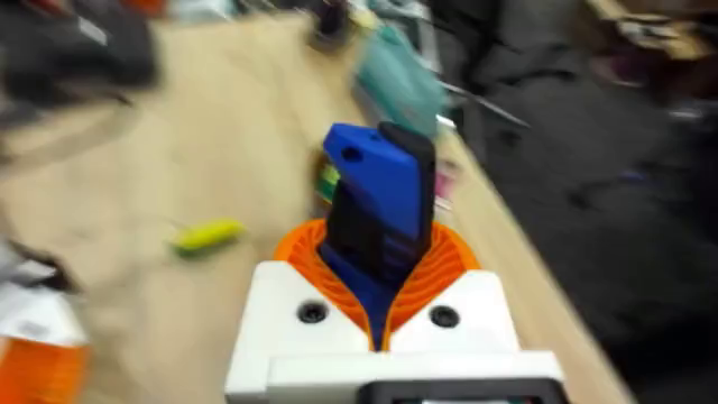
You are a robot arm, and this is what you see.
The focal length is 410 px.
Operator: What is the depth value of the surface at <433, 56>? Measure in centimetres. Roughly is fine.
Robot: 137 centimetres.
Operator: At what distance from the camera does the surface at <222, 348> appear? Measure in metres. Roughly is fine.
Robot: 0.50 metres.
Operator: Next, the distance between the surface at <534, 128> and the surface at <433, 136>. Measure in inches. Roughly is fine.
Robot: 69 inches.
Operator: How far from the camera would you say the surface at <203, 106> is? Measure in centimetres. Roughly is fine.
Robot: 71 centimetres.
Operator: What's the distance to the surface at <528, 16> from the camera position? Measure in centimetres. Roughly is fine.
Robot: 282 centimetres.
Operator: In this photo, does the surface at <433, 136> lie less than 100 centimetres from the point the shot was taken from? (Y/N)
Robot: Y.
